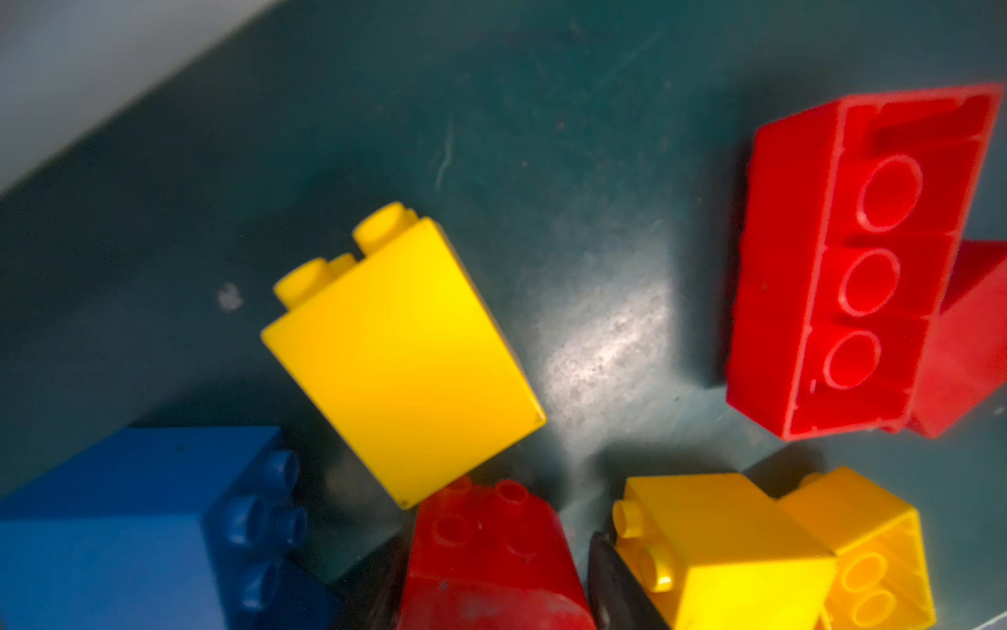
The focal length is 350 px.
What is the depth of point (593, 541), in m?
0.088
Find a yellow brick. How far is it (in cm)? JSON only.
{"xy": [865, 523], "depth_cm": 10.2}
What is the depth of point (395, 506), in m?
0.105
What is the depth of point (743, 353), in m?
0.094
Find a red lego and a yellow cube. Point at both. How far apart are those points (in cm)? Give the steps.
Red lego: pixel (865, 169), depth: about 6.9 cm
Yellow cube: pixel (389, 344), depth: about 6.0 cm
Difference in the image plane: about 9.6 cm
Depth difference = 6.9 - 6.0 = 0.9 cm
Total distance = sqrt(difference in the image plane^2 + depth difference^2) = sqrt(9.6^2 + 0.9^2) = 9.6 cm
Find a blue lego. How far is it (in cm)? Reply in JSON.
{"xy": [148, 536], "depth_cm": 6.7}
